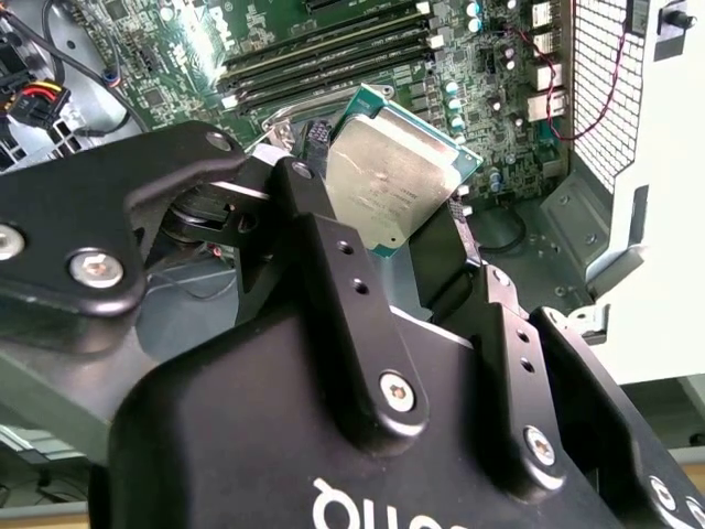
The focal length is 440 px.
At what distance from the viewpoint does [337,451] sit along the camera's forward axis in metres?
0.062

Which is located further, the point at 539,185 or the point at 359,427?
the point at 539,185

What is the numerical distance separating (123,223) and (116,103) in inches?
13.00

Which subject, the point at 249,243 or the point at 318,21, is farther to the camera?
the point at 318,21

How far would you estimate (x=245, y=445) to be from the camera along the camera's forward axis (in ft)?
0.184

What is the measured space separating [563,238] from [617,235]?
54 millimetres

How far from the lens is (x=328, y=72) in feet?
1.006

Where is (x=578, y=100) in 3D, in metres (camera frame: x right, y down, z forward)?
(0.143, -0.101, 0.270)

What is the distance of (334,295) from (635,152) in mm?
174

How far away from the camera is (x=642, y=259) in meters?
0.222

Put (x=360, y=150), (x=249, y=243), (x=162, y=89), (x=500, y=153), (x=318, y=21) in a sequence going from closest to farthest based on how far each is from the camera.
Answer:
(x=249, y=243) < (x=360, y=150) < (x=318, y=21) < (x=162, y=89) < (x=500, y=153)

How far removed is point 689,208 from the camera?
215 millimetres

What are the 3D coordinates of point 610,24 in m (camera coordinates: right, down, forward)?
(0.126, -0.115, 0.208)

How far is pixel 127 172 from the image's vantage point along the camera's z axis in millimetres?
80

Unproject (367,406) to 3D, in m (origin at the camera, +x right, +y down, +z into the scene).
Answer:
(0.002, 0.020, 0.062)

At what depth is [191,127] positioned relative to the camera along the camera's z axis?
0.338 feet

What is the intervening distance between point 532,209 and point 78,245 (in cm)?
34.9

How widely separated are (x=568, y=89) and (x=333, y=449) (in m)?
0.293

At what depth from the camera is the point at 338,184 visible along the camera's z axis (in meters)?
0.147

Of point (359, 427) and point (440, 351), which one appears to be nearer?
point (359, 427)

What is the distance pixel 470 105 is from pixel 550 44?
6.3 cm

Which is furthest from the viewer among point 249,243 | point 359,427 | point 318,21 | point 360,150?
point 318,21

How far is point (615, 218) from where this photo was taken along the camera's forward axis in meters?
0.220
